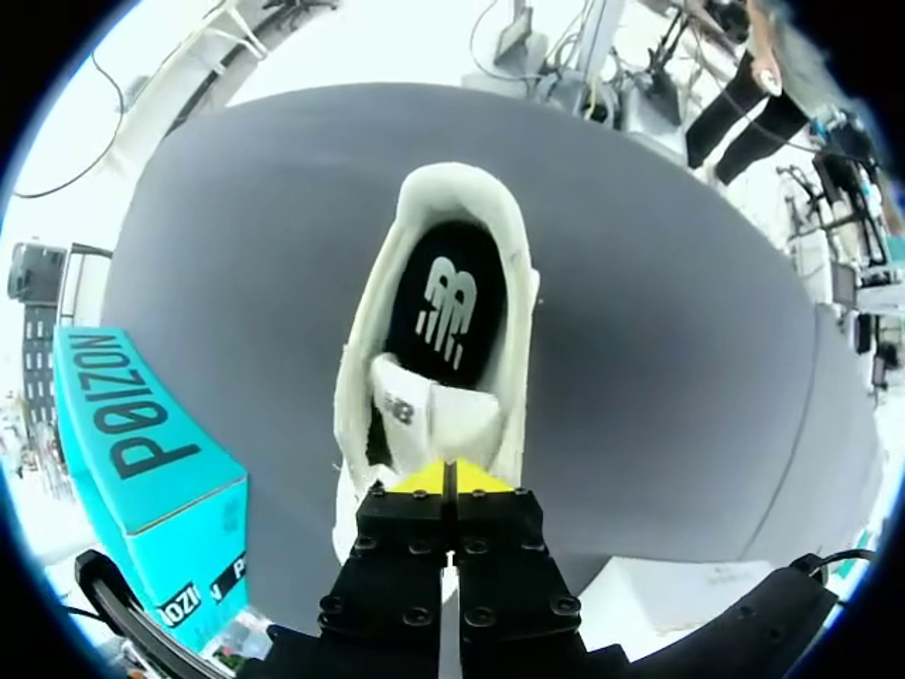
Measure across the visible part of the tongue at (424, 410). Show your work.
Real size ~ 5.0 cm
Endpoints: (381, 415), (498, 404)
Size in pixels = sqrt((498 - 381)**2 + (415 - 404)**2) = 118 px
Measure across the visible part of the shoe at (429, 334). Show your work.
Real size ~ 7.6 cm
Endpoints: (352, 327), (529, 343)
Size in pixels = sqrt((529 - 352)**2 + (343 - 327)**2) = 178 px
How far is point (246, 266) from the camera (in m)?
0.22
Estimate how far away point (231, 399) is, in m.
0.23
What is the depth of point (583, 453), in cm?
19.6
